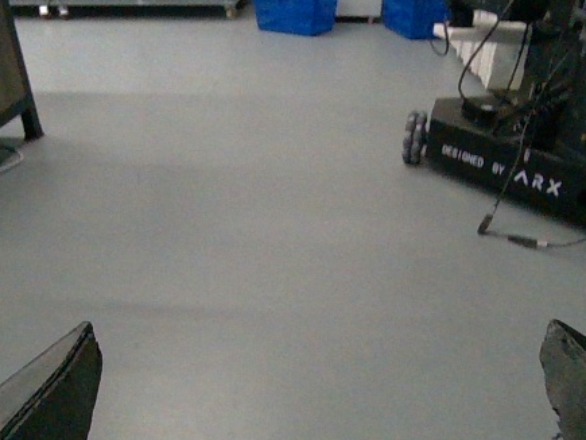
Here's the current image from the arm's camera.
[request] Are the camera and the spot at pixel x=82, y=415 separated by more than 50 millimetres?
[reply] yep
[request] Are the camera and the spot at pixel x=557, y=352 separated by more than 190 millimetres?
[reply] nope
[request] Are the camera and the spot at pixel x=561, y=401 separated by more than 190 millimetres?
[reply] nope
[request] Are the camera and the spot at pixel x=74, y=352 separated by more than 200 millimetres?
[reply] nope
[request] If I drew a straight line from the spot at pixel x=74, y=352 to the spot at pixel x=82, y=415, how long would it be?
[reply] roughly 12 millimetres
